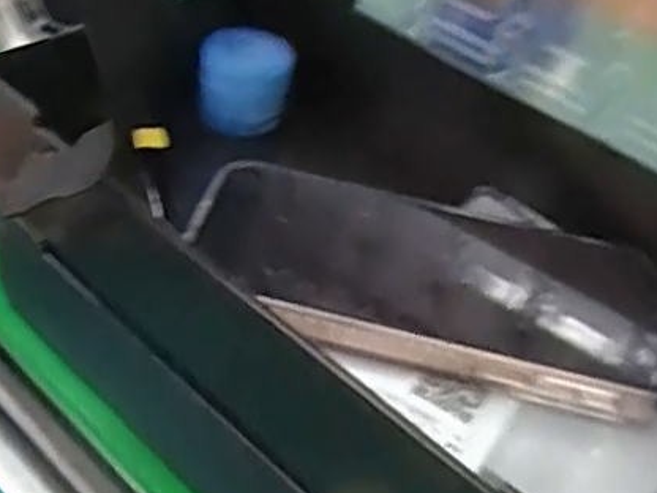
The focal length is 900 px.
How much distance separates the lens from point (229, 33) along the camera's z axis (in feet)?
1.20

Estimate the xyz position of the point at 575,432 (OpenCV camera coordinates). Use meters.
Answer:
(0.075, 0.056, 0.282)

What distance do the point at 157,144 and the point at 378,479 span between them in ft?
0.59

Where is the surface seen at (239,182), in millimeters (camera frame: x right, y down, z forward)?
(-34, -24, 337)

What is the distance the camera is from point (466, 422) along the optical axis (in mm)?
275

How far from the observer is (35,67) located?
31.6cm

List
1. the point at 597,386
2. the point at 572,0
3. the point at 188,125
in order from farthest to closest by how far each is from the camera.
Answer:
the point at 188,125 > the point at 572,0 > the point at 597,386

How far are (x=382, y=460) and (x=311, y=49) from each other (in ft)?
0.61

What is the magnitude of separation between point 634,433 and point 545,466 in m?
0.03

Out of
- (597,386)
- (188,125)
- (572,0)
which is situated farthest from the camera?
(188,125)

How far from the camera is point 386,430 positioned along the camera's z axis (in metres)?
0.40

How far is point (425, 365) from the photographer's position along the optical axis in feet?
0.92

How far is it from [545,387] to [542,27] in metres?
0.14

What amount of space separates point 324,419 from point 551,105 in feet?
0.54

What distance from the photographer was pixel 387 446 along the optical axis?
405mm

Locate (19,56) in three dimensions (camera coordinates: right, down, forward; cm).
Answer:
(-10.9, -6.7, 30.8)

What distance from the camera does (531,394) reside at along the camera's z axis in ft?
0.91

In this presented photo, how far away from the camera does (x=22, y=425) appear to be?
0.44 m

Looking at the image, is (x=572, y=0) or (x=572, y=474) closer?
(x=572, y=474)

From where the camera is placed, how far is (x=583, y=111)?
34.2 centimetres

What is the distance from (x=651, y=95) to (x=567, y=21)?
3.9 centimetres

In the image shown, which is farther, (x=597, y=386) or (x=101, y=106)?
(x=101, y=106)
